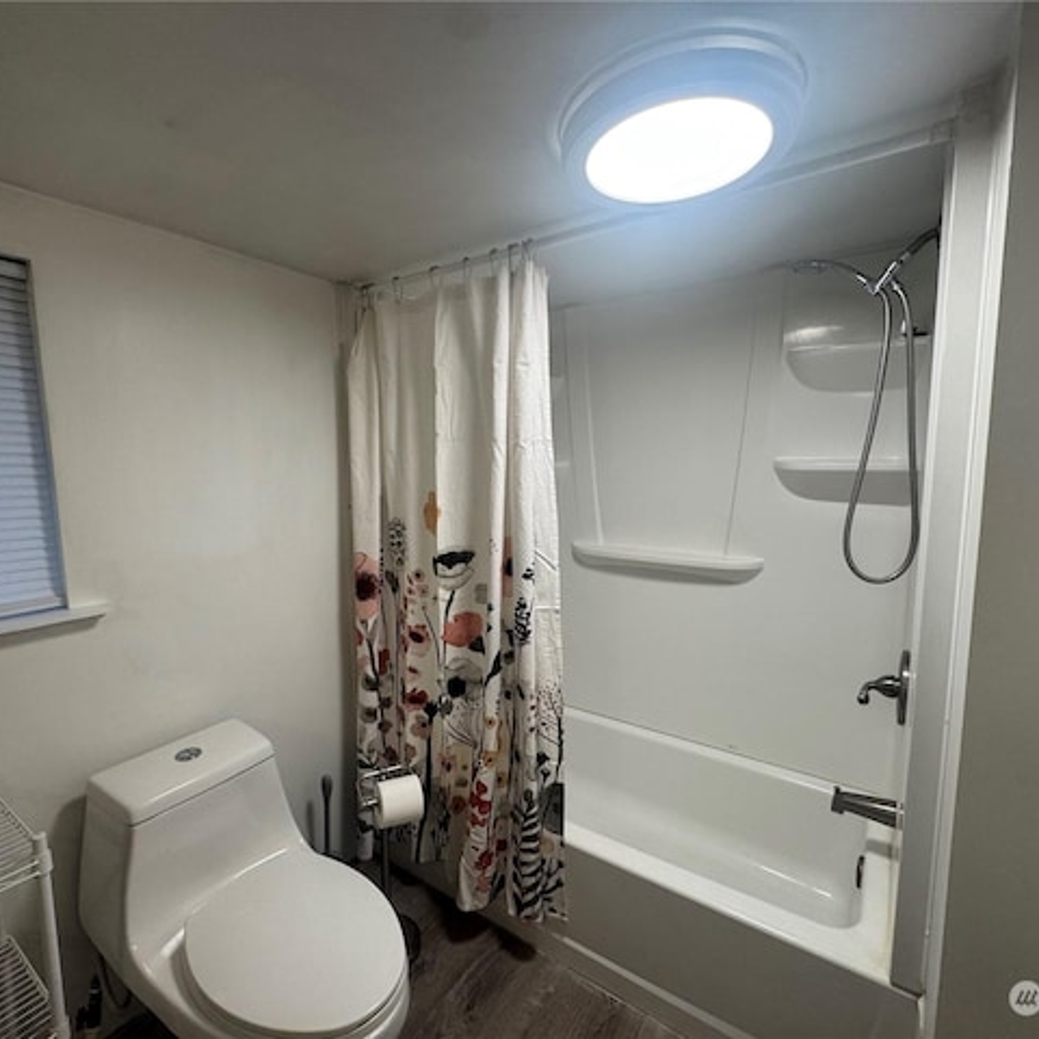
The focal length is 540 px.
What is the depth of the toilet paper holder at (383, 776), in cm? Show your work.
Endpoints: (359, 805), (412, 770)
Physical size ≈ 20.0 cm
Size in the image = sqrt((412 - 359)^2 + (805 - 770)^2) = 64 px
Distance from the camera = focal length * physical size / size in the image = 540 * 20.0 / 64 = 168.8 cm
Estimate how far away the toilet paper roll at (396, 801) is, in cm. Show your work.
Endpoints: (399, 776), (399, 827)
Physical size ≈ 15.3 cm
Size in the image = 827 - 776 = 51 px
Distance from the camera = focal length * physical size / size in the image = 540 * 15.3 / 51 = 162.0 cm
